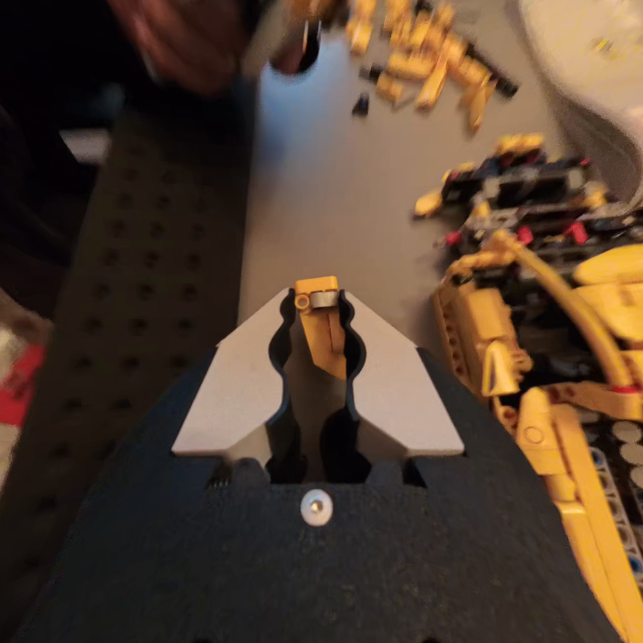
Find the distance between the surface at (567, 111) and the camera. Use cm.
20.6 centimeters.

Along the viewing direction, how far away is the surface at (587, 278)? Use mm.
98 millimeters.

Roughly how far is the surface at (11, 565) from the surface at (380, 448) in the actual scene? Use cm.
17.2 centimeters.

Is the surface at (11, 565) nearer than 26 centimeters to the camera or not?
Yes.

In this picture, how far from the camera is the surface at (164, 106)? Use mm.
207 millimeters.

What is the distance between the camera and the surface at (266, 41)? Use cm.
13.4 centimeters.

